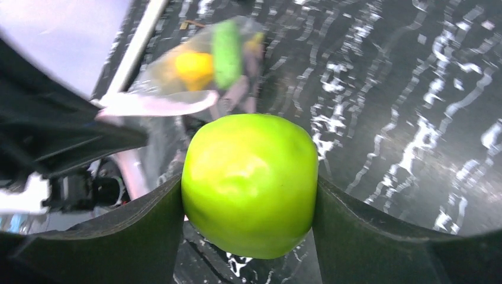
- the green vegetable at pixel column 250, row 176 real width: 0.064 m
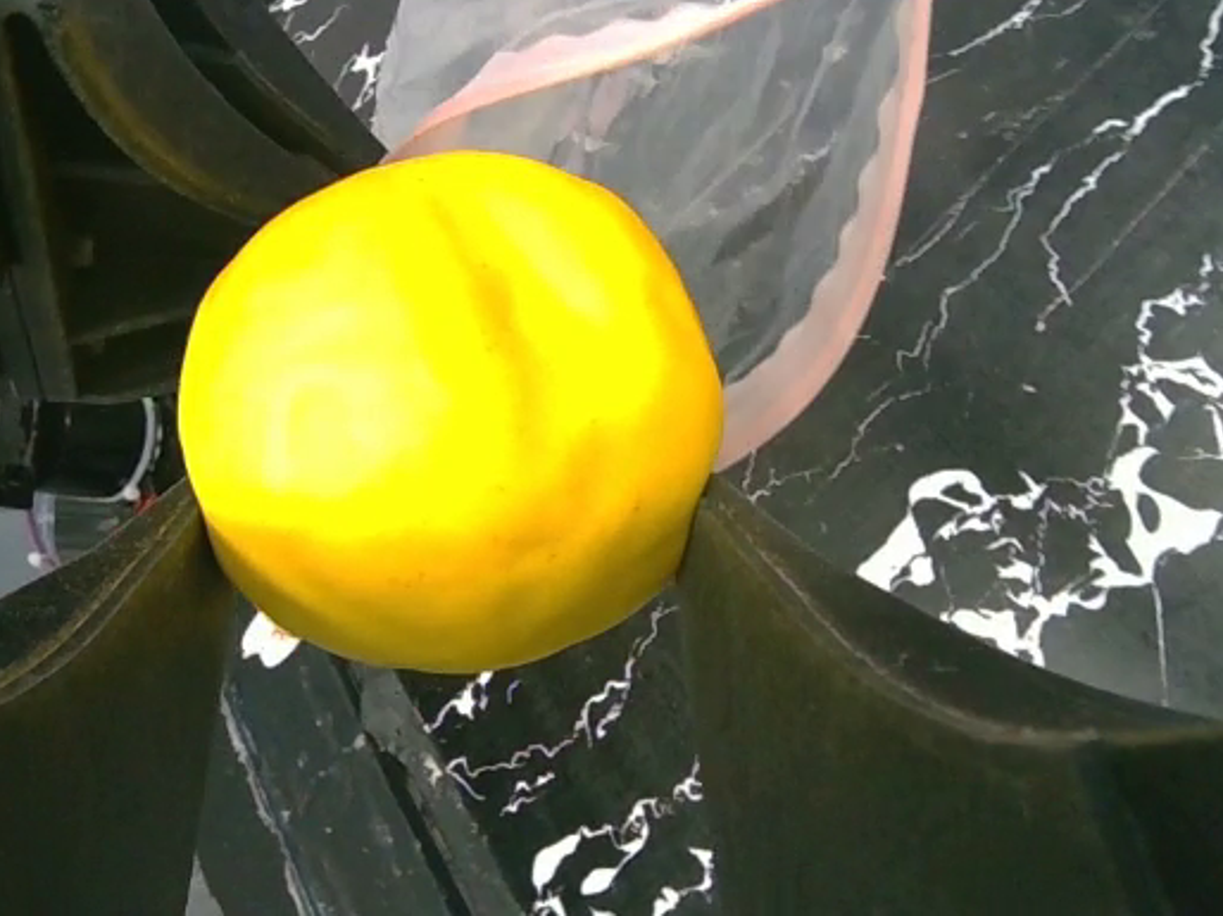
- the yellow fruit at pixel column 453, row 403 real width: 0.065 m
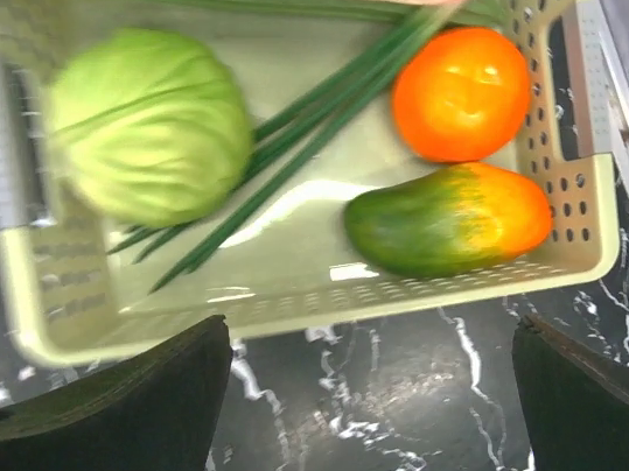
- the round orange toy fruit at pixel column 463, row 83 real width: 0.078 m
